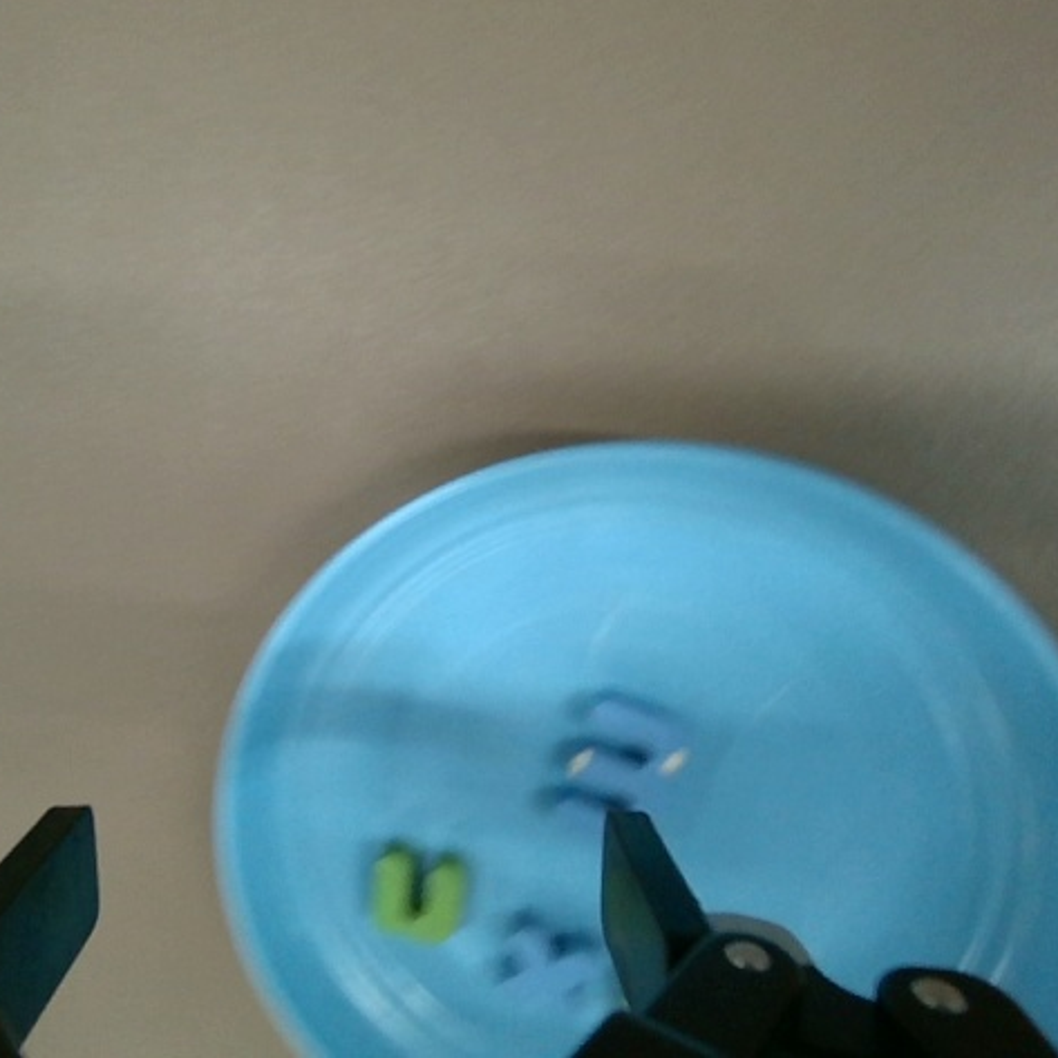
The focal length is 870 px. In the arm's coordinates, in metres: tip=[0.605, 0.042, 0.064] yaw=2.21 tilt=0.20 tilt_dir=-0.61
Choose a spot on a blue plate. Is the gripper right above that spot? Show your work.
Blue plate: pixel (871, 772)
Going straight down, the gripper lands at: (411, 730)
Error right in the image ~ 0.112 m
Error up in the image ~ -0.004 m
Image right, in the arm's axes = (cos(yaw), sin(yaw)) = (cos(2.21), sin(2.21)) = (-0.597, 0.803)
Image up, in the arm's axes = (-sin(yaw), cos(yaw)) = (-0.803, -0.597)
Move = error right * image right + error up * image up = 0.112 * (-0.597, 0.803) + (-0.004) * (-0.803, -0.597) = (-0.064, 0.092) m
Goal = tip + move = (0.605, 0.042) + (-0.064, 0.092) = (0.541, 0.134) m
Length of the move = sqrt((-0.064)**2 + 0.092**2) = 0.112 m
Lined up (within 0.02 m)? 0.112 >= 0.02, so no
